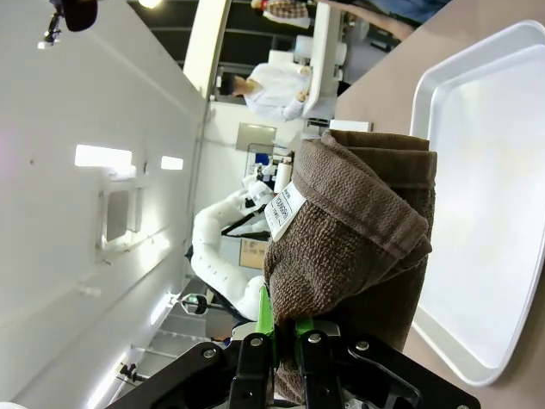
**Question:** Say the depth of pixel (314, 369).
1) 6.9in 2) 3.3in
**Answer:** 2

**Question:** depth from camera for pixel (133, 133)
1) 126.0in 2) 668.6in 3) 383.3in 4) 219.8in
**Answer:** 1

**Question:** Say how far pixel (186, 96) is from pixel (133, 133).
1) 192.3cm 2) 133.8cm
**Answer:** 1

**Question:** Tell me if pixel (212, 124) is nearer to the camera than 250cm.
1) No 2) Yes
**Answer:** 1

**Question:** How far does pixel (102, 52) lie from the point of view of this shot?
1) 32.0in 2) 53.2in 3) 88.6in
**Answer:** 3

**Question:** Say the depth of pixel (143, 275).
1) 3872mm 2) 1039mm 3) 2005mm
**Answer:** 1

